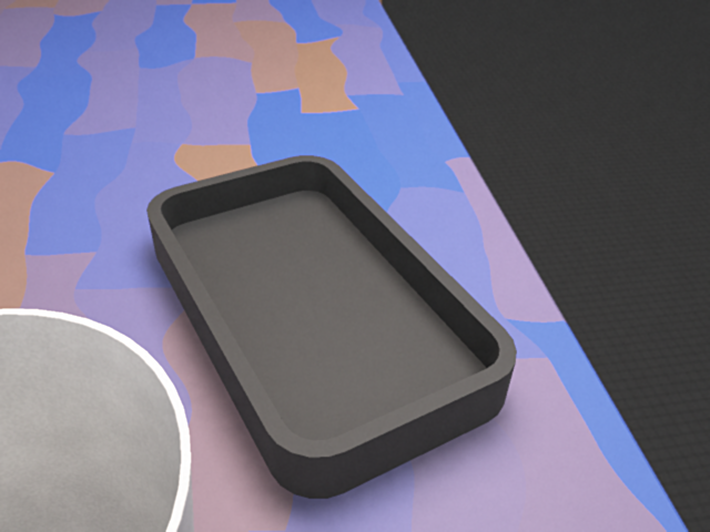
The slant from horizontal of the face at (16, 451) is 84 deg.
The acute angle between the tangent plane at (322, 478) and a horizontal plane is 90 deg.
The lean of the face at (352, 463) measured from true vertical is 0 deg.
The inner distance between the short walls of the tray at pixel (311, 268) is 14.0 cm.
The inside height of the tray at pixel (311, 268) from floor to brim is 1.6 cm.
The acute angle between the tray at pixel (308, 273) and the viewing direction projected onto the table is 31 deg.
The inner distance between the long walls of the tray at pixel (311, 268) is 7.7 cm.
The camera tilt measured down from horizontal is 40 deg.
